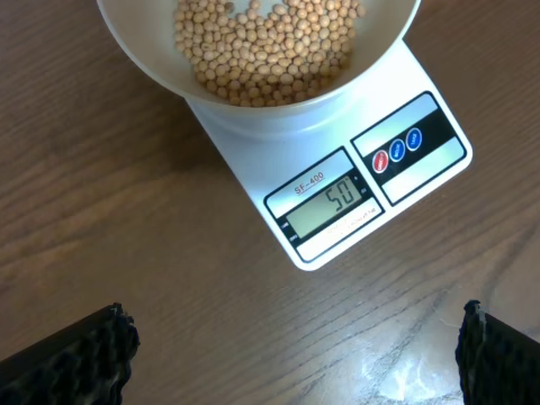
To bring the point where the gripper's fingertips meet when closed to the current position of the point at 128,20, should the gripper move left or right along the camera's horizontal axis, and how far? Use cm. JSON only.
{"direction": "left", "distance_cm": 8.0}

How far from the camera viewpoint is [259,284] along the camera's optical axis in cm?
26.8

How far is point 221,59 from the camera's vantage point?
233mm

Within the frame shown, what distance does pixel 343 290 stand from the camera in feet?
0.863

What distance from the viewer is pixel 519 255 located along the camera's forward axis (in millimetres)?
255

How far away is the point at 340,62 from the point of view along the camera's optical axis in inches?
9.00

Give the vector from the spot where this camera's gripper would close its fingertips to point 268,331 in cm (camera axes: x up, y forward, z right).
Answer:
(-5.9, 17.0, -0.8)

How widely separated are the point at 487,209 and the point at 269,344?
0.622 ft

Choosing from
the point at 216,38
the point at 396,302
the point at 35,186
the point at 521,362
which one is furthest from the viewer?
the point at 35,186

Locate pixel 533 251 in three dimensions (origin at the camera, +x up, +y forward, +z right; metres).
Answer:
(-0.036, 0.254, 0.196)

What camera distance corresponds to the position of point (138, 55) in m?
0.183

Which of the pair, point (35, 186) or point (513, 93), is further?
point (35, 186)

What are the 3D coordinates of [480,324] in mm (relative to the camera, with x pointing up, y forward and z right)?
(-31, 89, 54)

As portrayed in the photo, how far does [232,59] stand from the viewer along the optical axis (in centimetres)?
23.4

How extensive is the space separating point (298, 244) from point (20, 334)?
214mm

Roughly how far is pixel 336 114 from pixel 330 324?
0.150 meters

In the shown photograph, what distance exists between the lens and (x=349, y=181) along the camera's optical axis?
9.84 inches

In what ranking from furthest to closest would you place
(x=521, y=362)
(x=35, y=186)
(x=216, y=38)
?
1. (x=35, y=186)
2. (x=216, y=38)
3. (x=521, y=362)

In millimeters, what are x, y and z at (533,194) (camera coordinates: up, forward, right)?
(6, 257, 198)

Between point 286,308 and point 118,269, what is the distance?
0.126 meters

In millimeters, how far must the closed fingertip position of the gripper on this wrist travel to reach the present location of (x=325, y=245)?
159

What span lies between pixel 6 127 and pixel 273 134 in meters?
0.207

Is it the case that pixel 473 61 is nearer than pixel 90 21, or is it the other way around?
pixel 473 61

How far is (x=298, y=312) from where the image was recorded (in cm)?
26.5

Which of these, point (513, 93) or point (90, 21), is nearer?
point (513, 93)

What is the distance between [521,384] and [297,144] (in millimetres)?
197

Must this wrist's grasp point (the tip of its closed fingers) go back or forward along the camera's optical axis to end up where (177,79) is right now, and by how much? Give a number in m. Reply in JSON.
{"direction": "forward", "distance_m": 0.118}
